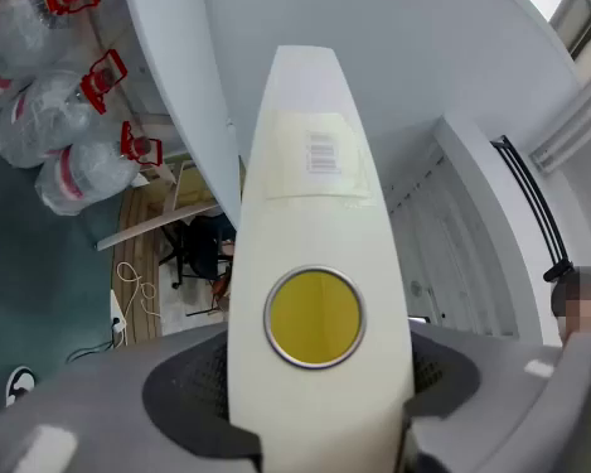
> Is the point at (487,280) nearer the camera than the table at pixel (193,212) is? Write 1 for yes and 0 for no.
0
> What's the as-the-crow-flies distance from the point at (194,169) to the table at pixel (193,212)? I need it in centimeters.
Approx. 83.2 centimeters.
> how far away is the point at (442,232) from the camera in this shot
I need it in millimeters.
Approx. 1747 millimeters.
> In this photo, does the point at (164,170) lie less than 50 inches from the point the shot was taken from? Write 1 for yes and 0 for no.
1
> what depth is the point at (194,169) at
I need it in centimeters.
Approx. 140.4 centimeters.
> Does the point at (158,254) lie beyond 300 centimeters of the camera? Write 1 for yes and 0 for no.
0
